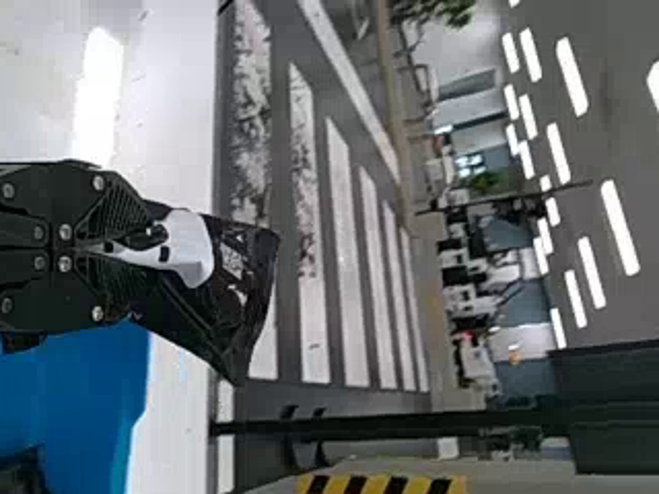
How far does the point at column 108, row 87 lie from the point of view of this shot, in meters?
0.42 m
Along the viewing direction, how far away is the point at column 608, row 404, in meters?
1.24 m
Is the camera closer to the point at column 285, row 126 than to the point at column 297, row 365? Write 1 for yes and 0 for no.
0
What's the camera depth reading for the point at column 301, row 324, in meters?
2.65 m
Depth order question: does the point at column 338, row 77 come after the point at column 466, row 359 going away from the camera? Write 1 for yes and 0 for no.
0
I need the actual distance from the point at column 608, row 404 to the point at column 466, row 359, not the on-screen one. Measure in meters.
6.16 m
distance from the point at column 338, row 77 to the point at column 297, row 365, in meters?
3.11 m
